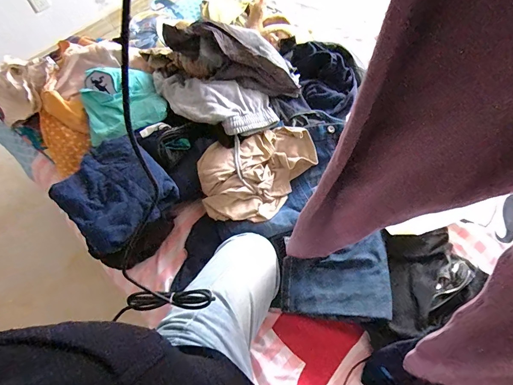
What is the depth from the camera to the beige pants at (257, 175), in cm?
83.8
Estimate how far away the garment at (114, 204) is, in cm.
74.1
